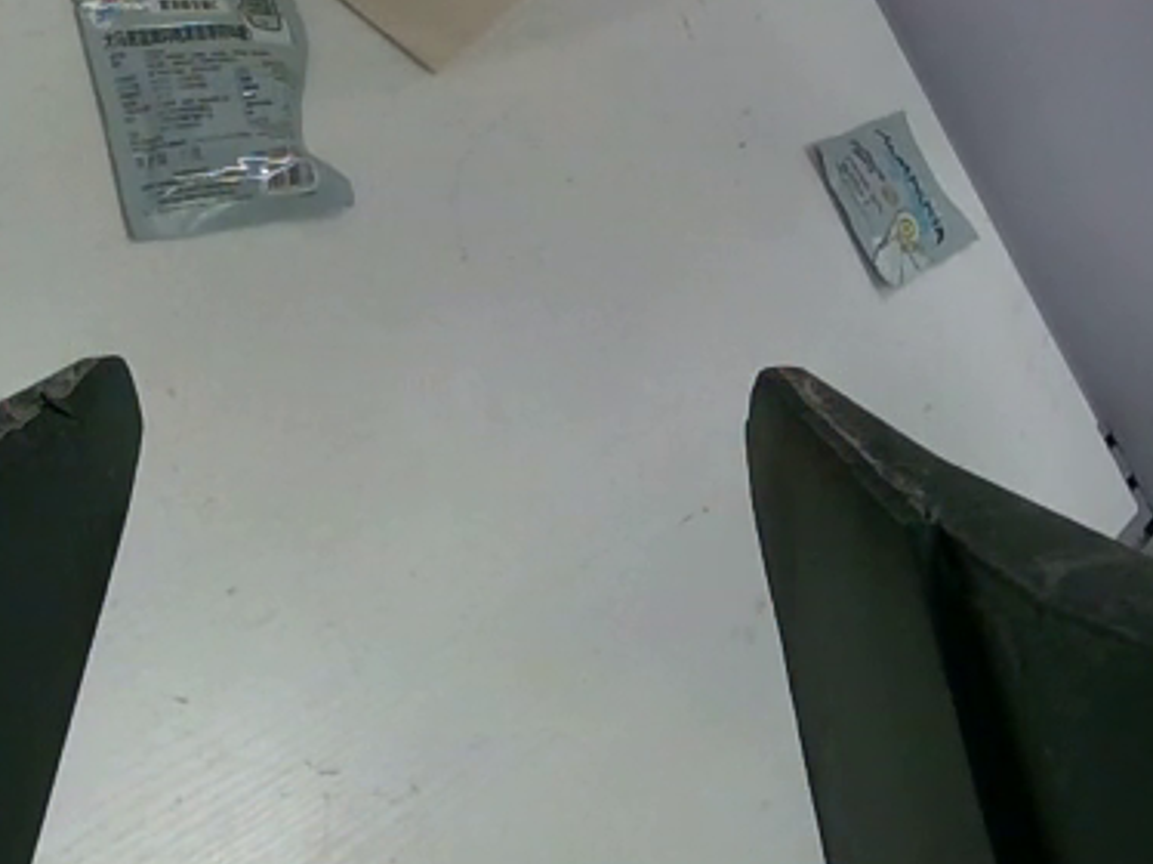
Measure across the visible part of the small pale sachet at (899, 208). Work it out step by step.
Physical size ≈ 9.0 cm
Edges: (858, 128), (930, 268)
Size in the image = √((930 - 858)² + (268 - 128)²) = 157 px
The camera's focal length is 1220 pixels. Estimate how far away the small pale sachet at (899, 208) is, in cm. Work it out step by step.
Depth = focal length · physical size / size in the image = 1220 · 9.0 / 157 = 69.9 cm
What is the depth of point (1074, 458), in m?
0.71
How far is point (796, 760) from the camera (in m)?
0.51
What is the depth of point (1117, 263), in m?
0.76
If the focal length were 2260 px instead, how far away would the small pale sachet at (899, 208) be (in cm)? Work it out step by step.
Depth = focal length · physical size / size in the image = 2260 · 9.0 / 157 = 129.6 cm
